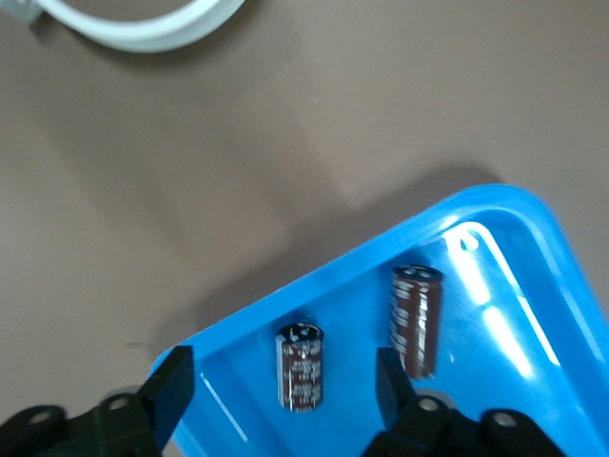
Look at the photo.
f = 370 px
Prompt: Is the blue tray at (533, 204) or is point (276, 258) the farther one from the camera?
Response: Between the blue tray at (533, 204) and point (276, 258), the object deeper in the scene is point (276, 258).

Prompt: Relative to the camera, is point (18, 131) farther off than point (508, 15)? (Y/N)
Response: Y

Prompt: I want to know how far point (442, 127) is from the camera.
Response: The camera sees point (442, 127) at a depth of 21.3 cm.

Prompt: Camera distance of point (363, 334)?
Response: From where the picture was taken, point (363, 334) is about 24.4 cm away.

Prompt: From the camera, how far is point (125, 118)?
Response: The picture puts point (125, 118) at a depth of 23.2 cm.

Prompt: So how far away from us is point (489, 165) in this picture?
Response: From the viewpoint of this photo, point (489, 165) is 21.5 cm away.

